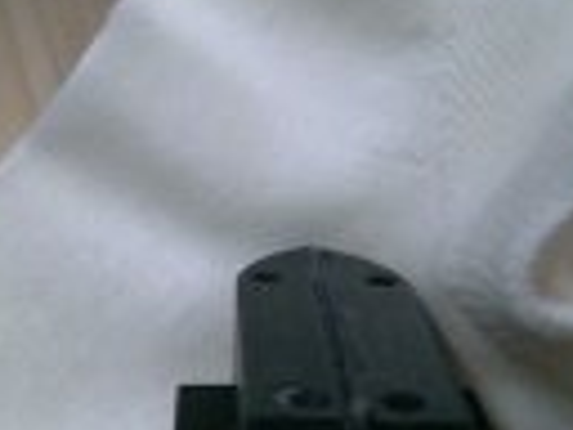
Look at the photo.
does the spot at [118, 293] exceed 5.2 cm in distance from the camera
Yes
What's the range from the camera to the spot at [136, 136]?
11.8 cm
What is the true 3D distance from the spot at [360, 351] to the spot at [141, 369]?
3.1 cm
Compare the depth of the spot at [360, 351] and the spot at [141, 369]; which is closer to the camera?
The spot at [360, 351]
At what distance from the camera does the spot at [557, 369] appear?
8.6 cm
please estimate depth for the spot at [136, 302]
10.4 cm
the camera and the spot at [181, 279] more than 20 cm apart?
No
